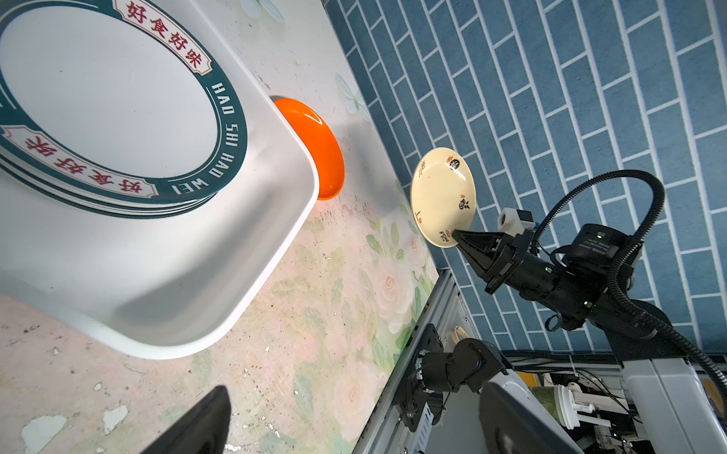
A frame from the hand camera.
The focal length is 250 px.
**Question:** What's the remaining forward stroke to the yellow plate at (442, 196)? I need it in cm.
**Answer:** 35.1 cm

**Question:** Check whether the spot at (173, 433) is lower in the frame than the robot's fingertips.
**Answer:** yes

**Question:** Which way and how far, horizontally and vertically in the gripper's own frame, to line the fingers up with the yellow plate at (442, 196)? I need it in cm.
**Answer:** 15.3 cm to the right / 3.1 cm down

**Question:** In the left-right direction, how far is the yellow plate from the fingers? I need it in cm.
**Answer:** 15.3 cm to the right

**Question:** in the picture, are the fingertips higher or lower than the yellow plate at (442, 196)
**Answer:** lower

